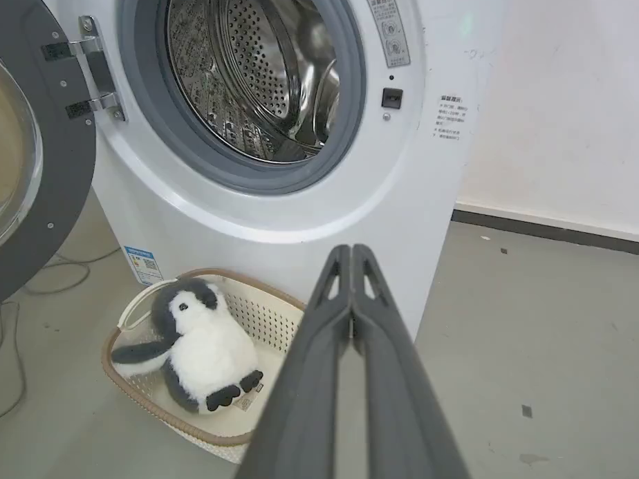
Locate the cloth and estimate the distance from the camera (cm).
not in frame
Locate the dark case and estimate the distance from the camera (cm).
not visible
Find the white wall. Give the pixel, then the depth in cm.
(631, 114), 69.8cm
